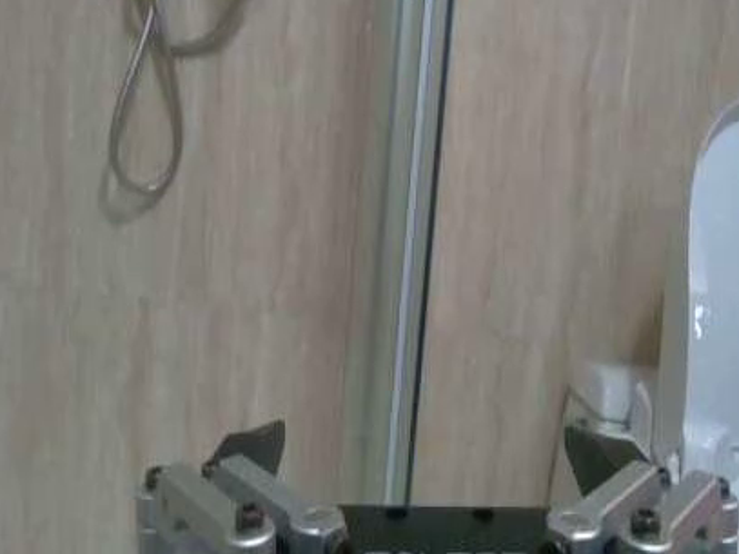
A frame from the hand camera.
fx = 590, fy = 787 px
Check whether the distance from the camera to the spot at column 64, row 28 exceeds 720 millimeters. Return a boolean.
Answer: true
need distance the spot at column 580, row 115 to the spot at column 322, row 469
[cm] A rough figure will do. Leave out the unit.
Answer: 72
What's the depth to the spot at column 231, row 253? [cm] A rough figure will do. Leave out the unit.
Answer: 107
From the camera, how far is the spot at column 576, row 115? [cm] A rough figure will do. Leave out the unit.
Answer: 114
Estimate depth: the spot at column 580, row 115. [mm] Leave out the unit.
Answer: 1144
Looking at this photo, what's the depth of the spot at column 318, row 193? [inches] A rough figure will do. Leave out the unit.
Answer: 43
